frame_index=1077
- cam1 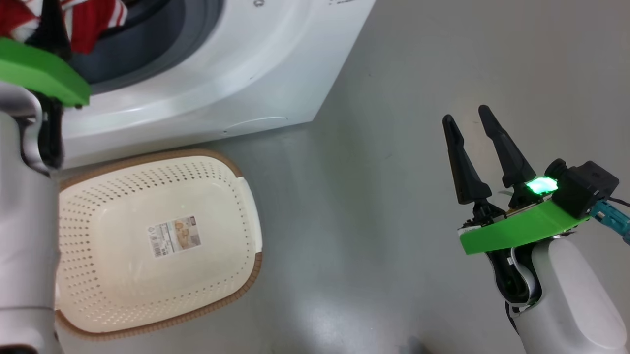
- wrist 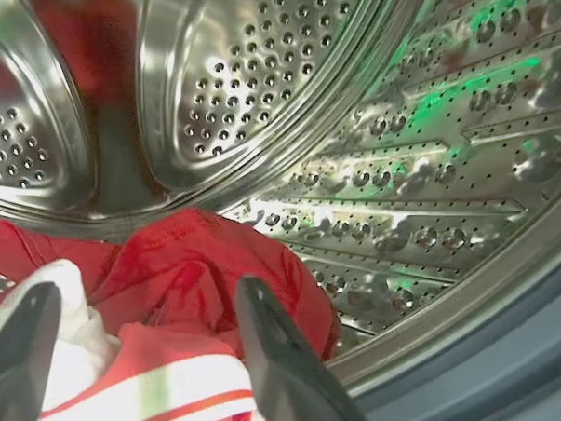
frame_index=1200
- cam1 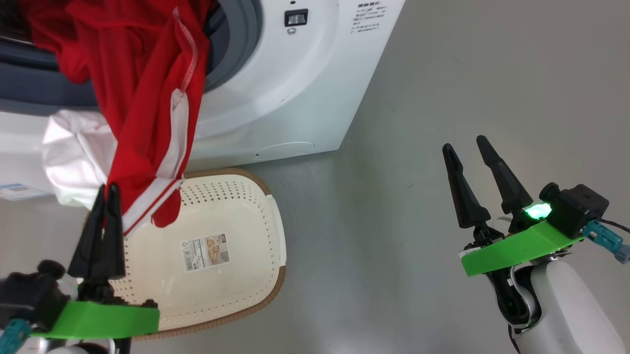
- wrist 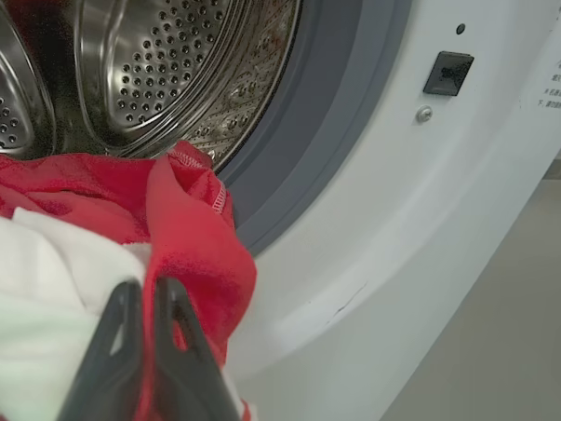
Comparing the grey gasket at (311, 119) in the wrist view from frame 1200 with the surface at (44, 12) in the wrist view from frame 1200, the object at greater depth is the surface at (44, 12) in the wrist view from frame 1200.
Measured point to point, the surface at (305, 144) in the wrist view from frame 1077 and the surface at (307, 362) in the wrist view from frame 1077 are 34.9 cm apart.
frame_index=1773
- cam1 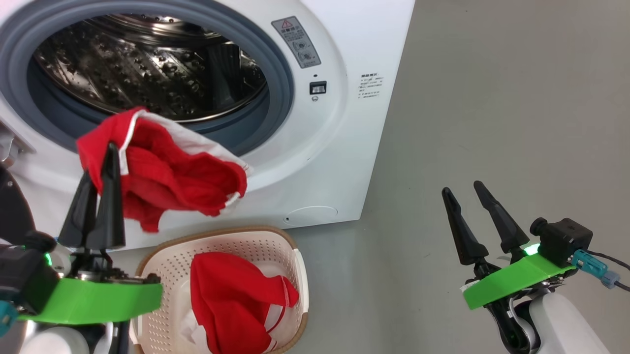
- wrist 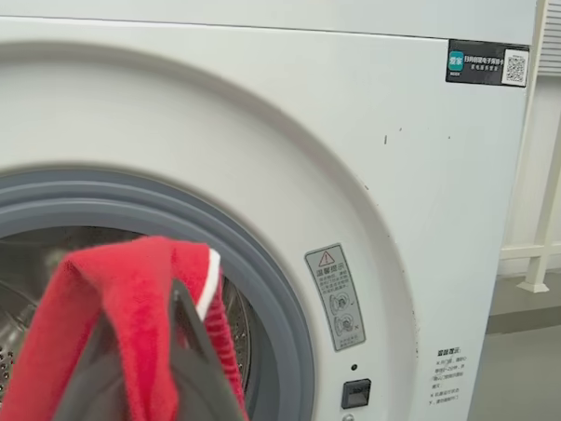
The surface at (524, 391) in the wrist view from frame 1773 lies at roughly 124.0 cm from the camera.
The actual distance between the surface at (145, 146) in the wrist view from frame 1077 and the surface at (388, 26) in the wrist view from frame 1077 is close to 21.6 cm.
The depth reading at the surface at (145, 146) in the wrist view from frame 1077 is 38.5 cm.
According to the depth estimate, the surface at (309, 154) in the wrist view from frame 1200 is 25.9 cm from the camera.
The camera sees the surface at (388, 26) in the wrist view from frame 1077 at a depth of 38.2 cm.
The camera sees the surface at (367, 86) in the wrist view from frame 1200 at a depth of 24.6 cm.
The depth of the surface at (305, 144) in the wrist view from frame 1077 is 41.8 cm.
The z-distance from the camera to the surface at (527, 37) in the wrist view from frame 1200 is 26.1 cm.
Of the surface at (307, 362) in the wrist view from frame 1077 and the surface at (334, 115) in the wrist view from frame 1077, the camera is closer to the surface at (307, 362) in the wrist view from frame 1077.
